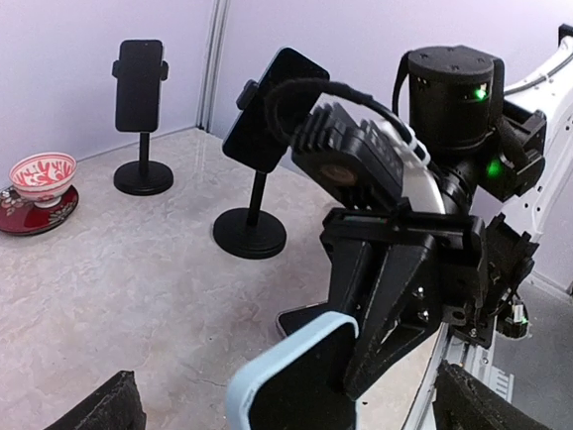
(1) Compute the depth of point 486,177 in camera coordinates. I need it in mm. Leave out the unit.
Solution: 242
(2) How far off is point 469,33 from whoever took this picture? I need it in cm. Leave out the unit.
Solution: 53.3
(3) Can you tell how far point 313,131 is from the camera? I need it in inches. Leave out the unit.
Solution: 5.5
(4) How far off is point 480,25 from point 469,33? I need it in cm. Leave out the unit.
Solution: 2.8
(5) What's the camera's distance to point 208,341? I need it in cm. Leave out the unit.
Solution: 35.8
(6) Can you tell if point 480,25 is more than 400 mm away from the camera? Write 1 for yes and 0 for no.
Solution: 1
